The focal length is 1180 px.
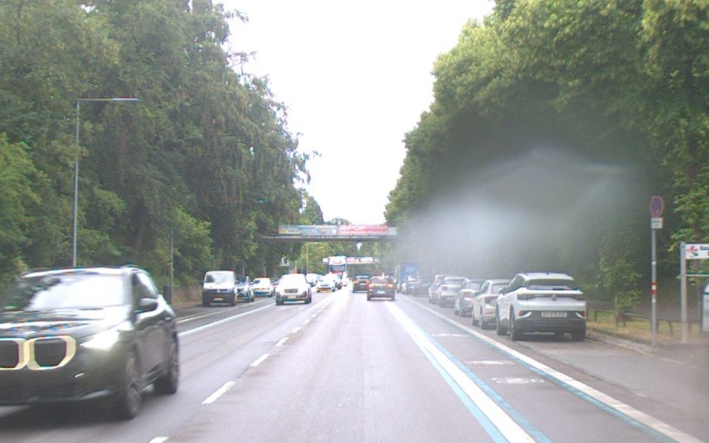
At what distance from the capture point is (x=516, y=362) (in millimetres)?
20868

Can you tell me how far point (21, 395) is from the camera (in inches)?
509

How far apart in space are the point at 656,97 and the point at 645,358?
610 cm

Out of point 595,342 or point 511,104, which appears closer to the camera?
point 595,342

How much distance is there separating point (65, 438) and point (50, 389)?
1.39 meters

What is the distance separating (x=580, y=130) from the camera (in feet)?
130

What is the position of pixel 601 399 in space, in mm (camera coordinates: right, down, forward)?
(3141, 2160, 14780)

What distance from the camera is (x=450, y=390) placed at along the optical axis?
51.8 ft

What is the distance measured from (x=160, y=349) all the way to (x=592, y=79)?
14.3 meters

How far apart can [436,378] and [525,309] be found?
11.3 m

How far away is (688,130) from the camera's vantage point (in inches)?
1026

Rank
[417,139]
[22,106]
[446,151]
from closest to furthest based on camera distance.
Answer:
[22,106] → [446,151] → [417,139]

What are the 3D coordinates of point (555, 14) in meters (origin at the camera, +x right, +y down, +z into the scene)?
(4.38, -4.27, 25.65)

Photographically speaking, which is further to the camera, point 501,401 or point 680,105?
point 680,105

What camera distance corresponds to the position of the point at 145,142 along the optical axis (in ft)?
185

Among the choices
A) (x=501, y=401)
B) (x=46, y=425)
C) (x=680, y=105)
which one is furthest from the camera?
(x=680, y=105)

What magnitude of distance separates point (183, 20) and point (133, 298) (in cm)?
4075

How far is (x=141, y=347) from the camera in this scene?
43.4 feet

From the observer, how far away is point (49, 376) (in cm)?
1291

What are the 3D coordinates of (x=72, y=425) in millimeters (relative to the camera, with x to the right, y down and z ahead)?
(-3065, 2115, 12843)

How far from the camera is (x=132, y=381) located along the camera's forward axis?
13102 millimetres

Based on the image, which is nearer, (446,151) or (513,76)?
(513,76)

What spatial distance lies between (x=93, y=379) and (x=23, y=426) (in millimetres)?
942
